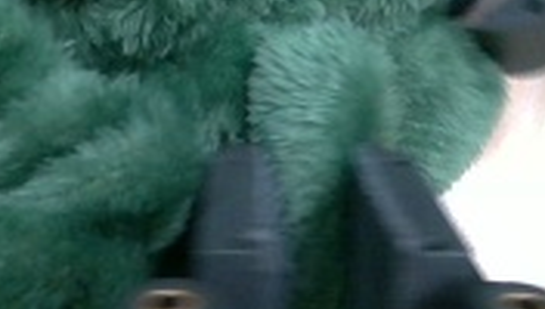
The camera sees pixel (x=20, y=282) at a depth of 76 mm.
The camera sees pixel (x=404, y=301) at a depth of 73 mm.
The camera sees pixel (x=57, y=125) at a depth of 82 mm.
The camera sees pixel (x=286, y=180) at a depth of 92 mm.
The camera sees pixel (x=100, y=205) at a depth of 81 mm.
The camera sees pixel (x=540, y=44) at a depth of 140 mm.
